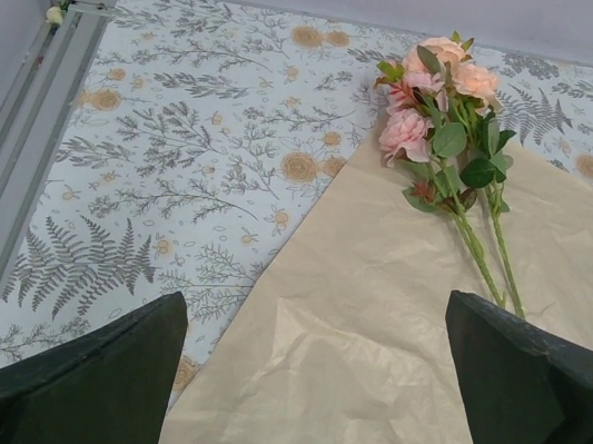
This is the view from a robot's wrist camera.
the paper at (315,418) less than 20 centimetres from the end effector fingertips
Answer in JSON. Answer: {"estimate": false}
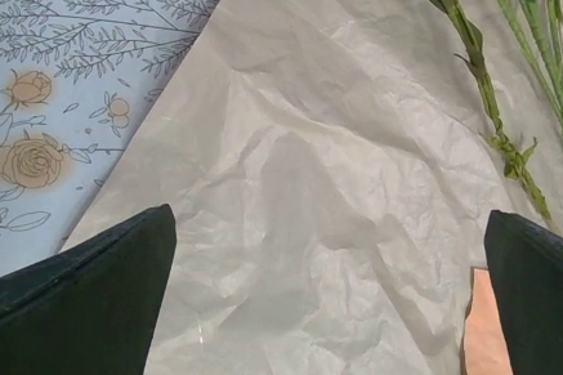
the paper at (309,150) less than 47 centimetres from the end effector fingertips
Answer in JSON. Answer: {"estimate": true}
